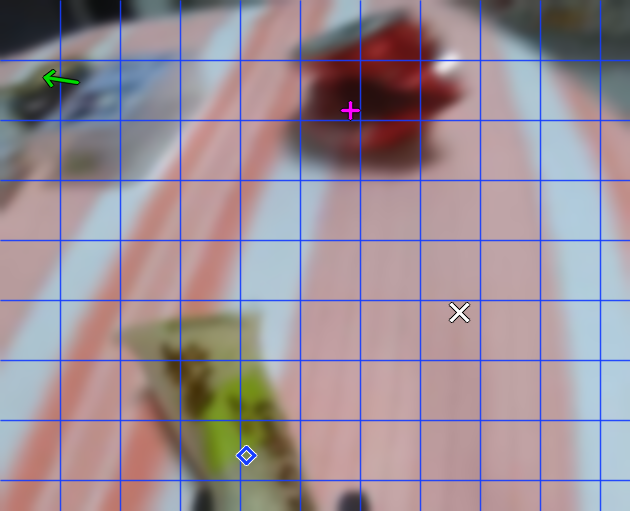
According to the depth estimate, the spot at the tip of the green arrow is thirty centimetres from the camera.
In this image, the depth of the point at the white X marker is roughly sixteen centimetres.
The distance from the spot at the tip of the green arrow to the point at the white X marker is twenty-eight centimetres.
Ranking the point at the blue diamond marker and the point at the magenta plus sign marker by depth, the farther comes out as the point at the magenta plus sign marker.
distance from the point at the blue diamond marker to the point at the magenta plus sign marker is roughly fifteen centimetres
